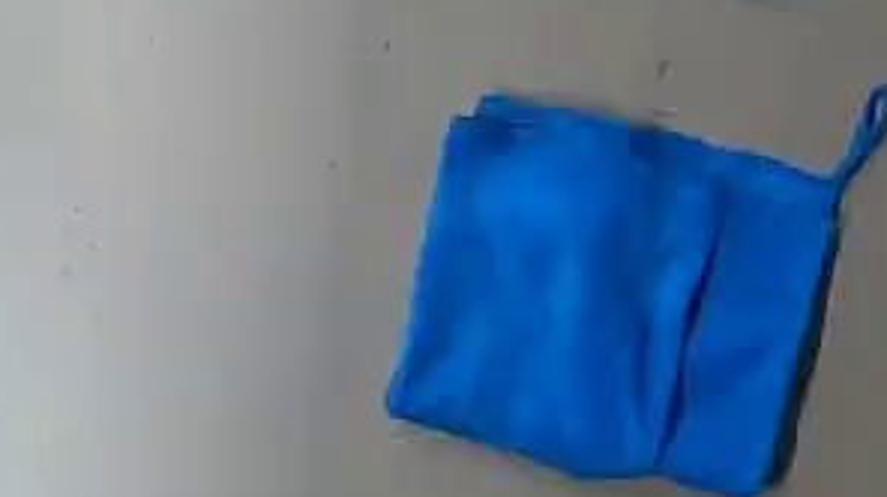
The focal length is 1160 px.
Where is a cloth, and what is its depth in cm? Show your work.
Position in the image: (621, 273)
Edges: (428, 212), (820, 300)
Size in pixels = sqrt((820 - 428)**2 + (300 - 212)**2) = 402 px
True size ~ 17.0 cm
Depth = focal length * true size / size in pixels = 1160 * 17.0 / 402 = 49.1 cm
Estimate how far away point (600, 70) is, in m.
0.492
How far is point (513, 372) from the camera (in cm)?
49.7
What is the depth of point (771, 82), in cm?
48.9
